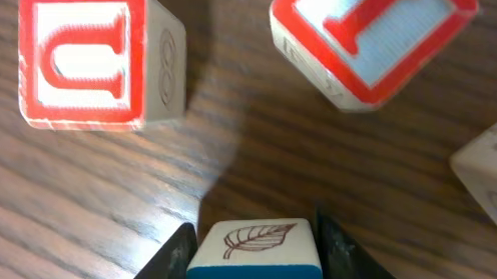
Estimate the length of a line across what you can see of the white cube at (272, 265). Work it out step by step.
True size ≈ 2.8 cm
Opposite edges: (189, 265), (320, 265)
Size in pixels = 320 − 189 = 131 px
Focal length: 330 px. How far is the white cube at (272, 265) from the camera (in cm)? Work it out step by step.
Distance from the camera = focal length × true size ÷ size in pixels = 330 × 2.8 ÷ 131 = 7.1 cm
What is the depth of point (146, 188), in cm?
10.3
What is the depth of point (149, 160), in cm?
10.2
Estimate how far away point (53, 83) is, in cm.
7.3
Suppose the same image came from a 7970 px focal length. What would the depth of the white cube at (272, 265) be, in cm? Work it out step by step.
Distance from the camera = focal length × true size ÷ size in pixels = 7970 × 2.8 ÷ 131 = 170.4 cm
